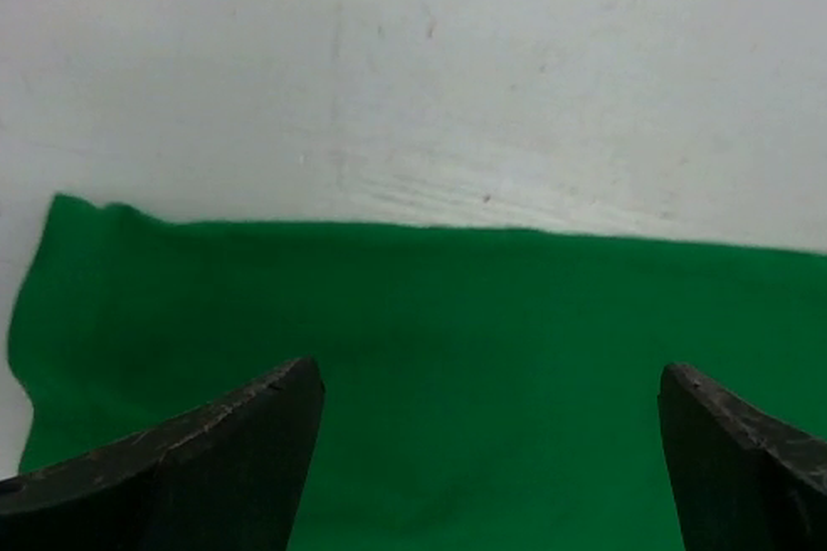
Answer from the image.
[request] Check whether the green cloth seen at (x=486, y=550) sits less than 30 cm away from the jaw tips.
[reply] Yes.
